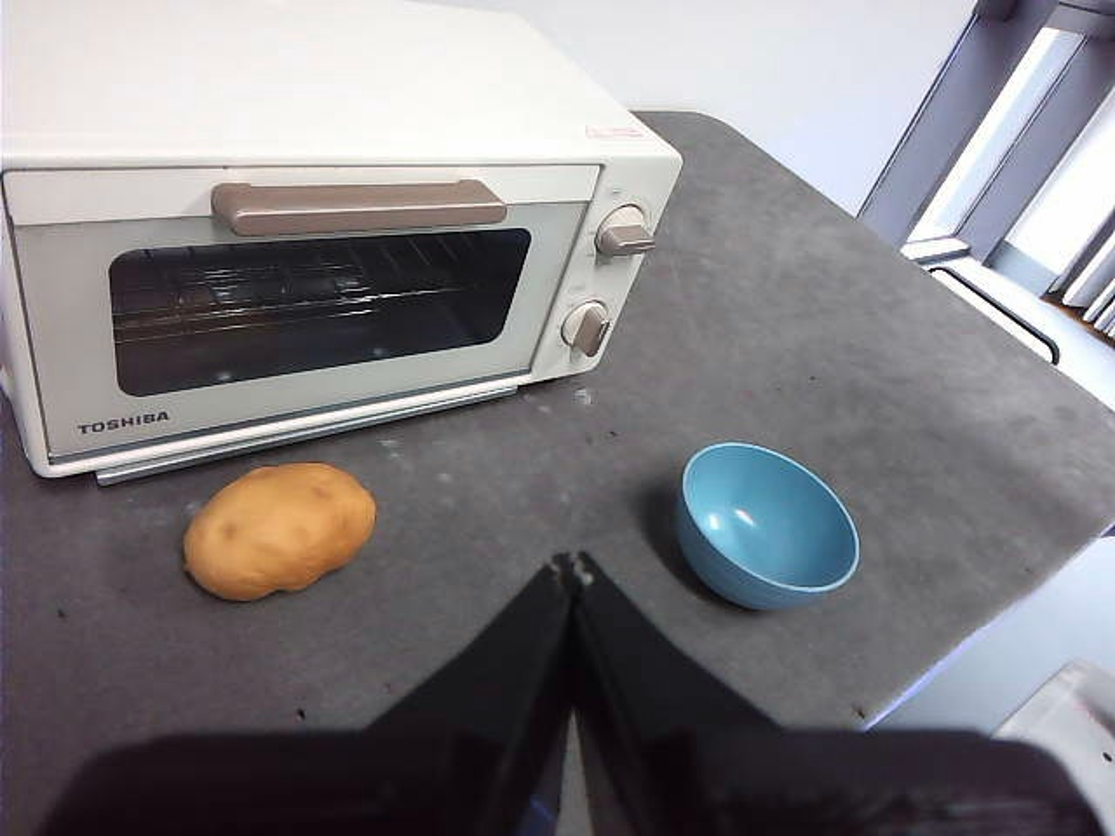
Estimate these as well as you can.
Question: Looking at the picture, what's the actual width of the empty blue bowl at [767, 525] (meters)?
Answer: 0.118 meters

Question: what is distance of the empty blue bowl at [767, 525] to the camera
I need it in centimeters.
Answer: 55.0 centimeters

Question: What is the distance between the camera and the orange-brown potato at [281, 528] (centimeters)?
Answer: 39.0 centimeters

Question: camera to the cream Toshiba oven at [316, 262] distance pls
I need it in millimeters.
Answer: 402 millimeters

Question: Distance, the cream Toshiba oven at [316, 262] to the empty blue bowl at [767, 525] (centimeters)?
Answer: 34.1 centimeters

